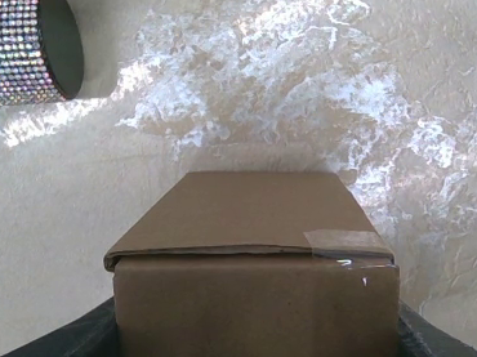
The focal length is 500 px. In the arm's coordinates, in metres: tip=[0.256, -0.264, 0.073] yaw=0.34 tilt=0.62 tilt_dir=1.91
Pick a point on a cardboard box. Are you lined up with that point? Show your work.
Cardboard box: pixel (258, 280)
Where the gripper would land if lowered vertically: (262, 293)
Offset right in the picture ≈ 0.001 m
Offset up in the picture ≈ 0.020 m
Picture right, in the arm's axes = (cos(yaw), sin(yaw)) = (cos(0.34), sin(0.34)) = (0.943, 0.333)
Picture up, in the arm's axes = (-sin(yaw), cos(yaw)) = (-0.333, 0.943)
Move = offset right · picture right + offset up · picture up = 0.001 · (0.943, 0.333) + 0.020 · (-0.333, 0.943) = (-0.006, 0.019) m
Goal = tip + move = (0.256, -0.264) + (-0.006, 0.019) = (0.250, -0.245) m
Distance to move = √((-0.006)² + 0.019²) = 0.01992 m
Lined up (within 0.02 m)? 0.01992 < 0.02, so yes
